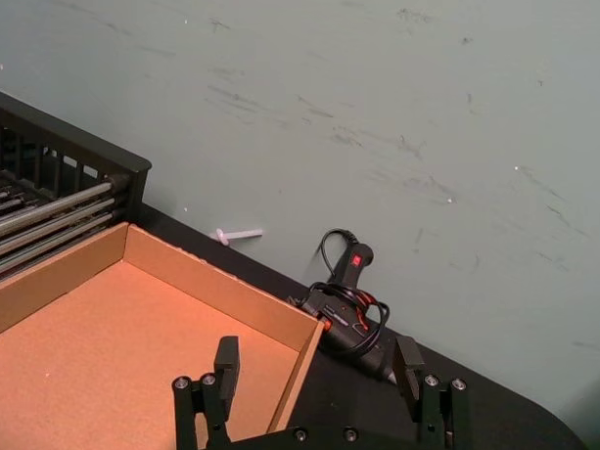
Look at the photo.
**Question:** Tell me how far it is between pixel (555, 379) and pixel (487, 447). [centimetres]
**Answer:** 13

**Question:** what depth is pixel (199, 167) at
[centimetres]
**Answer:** 44

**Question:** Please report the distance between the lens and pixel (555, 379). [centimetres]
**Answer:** 39

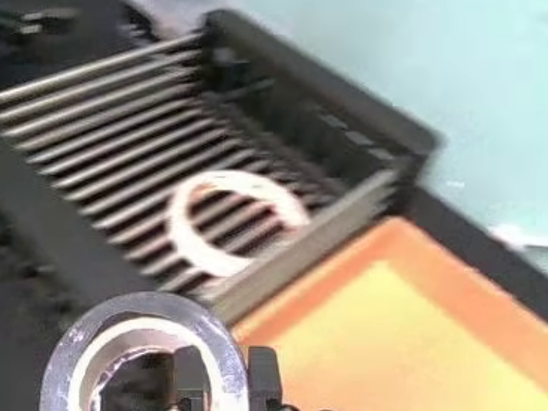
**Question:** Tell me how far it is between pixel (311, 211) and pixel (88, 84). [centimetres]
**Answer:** 19

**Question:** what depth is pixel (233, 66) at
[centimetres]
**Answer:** 49

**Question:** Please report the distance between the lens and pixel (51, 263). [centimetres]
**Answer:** 25

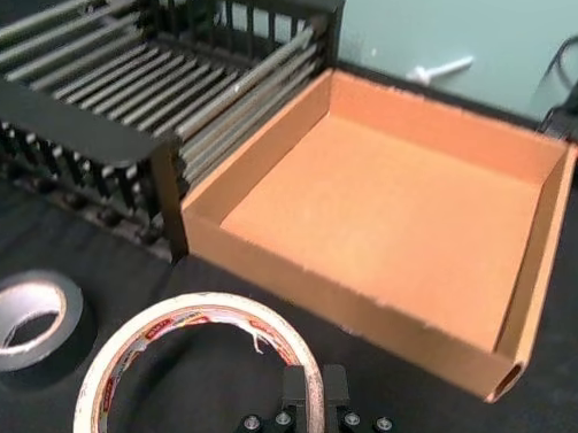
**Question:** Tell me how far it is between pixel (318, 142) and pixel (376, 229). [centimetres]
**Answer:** 11

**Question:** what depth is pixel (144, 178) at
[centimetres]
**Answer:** 24

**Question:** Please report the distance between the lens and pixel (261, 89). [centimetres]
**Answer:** 32

